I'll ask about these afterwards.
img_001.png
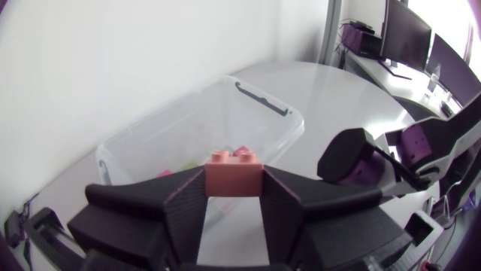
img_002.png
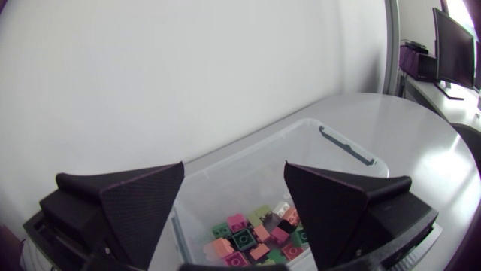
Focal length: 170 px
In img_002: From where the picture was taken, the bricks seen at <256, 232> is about 0.271 metres away.
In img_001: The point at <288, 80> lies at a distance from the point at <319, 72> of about 0.204 metres.
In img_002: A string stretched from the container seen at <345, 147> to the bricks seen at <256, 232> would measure 0.222 metres.
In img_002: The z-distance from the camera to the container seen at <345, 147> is 0.233 metres.
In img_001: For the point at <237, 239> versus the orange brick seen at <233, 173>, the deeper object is the point at <237, 239>.
